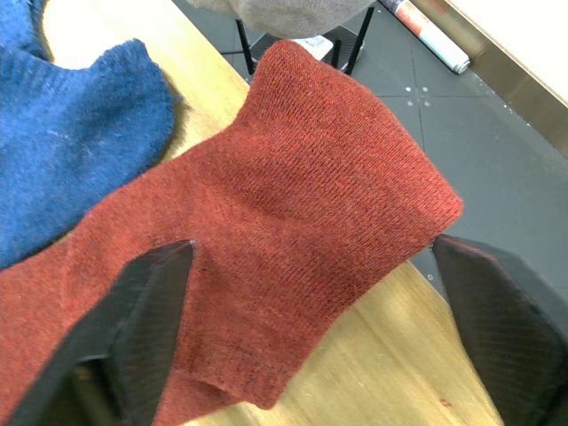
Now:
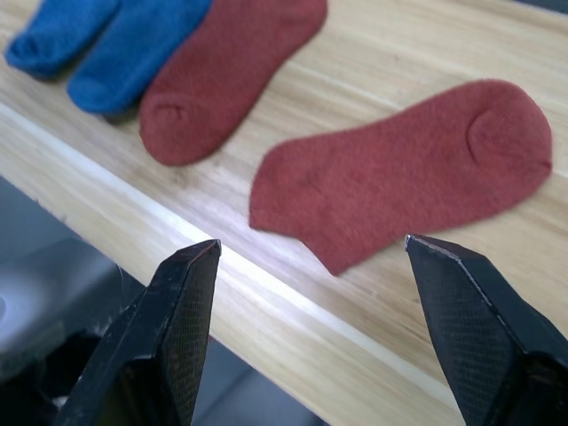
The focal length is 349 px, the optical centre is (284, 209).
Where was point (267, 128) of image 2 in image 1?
out of view
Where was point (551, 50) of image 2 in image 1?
out of view
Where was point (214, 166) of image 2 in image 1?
out of view
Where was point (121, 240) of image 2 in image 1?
out of view
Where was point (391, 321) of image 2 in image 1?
out of view
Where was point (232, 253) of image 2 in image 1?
out of view
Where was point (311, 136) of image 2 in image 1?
out of view
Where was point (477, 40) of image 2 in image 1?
out of view
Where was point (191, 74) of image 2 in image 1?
out of view
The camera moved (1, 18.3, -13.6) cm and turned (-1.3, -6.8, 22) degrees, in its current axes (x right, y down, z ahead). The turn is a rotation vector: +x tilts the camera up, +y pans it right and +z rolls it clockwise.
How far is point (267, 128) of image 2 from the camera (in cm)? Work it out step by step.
In image 1: out of view, so can't triangulate
Depth by eye ~ 24.8 cm
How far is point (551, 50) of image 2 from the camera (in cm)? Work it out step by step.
In image 1: out of view, so can't triangulate
Depth by eye ~ 22.1 cm
